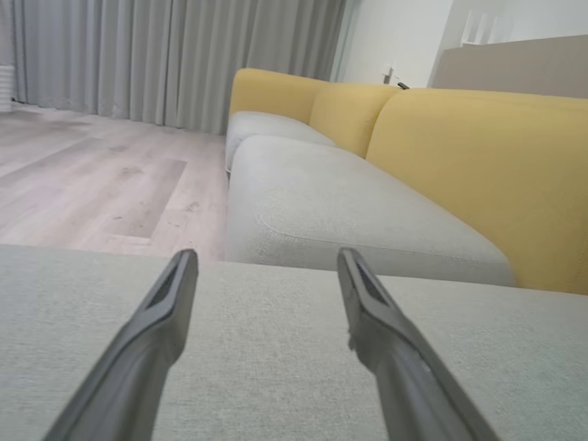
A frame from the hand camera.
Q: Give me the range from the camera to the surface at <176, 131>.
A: 3226 millimeters
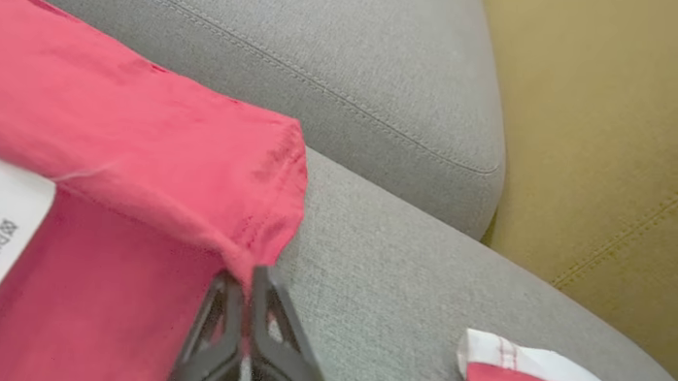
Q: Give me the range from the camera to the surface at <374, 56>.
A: 464 millimeters
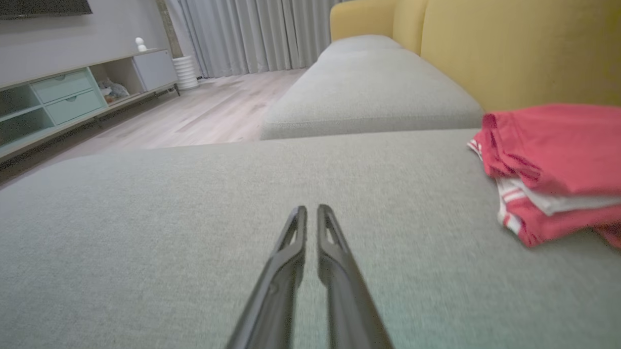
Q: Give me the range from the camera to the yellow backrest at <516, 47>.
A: 501 millimeters
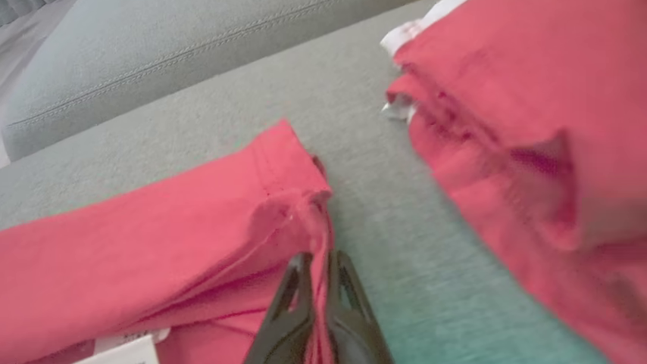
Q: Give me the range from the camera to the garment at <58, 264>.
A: 133 millimeters
